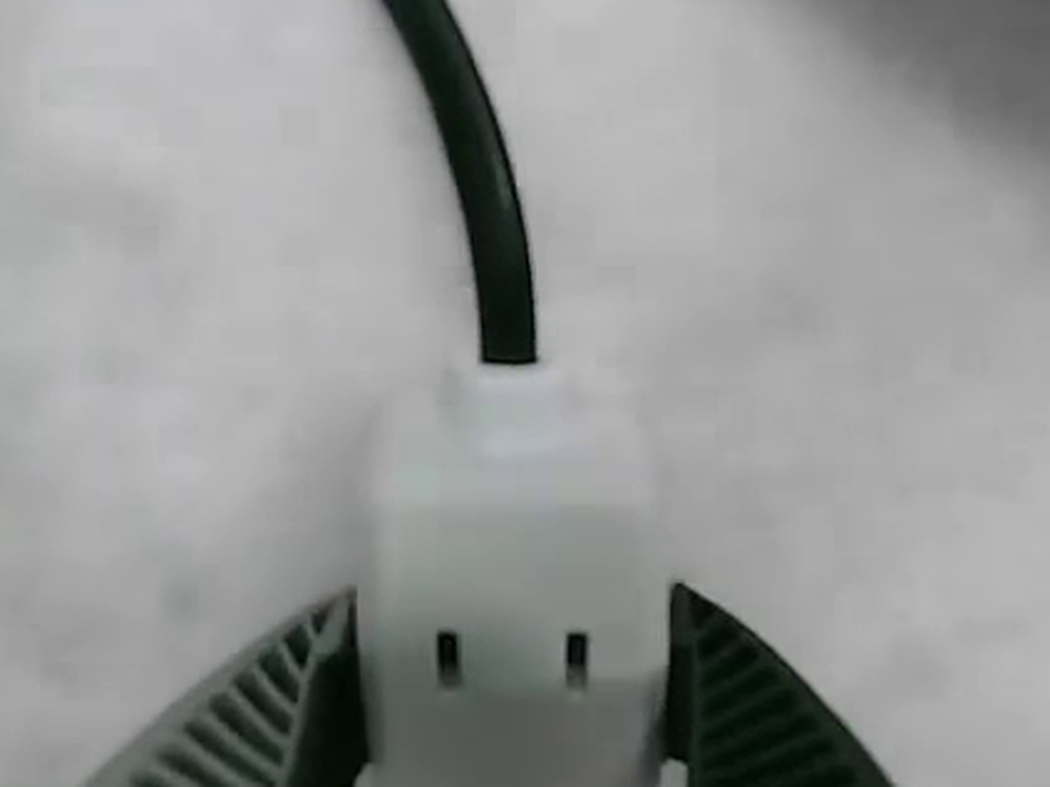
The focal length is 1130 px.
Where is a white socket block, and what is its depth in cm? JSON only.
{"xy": [517, 587], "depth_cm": 10.4}
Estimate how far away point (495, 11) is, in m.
0.086
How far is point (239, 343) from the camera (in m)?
0.101
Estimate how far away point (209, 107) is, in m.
0.090
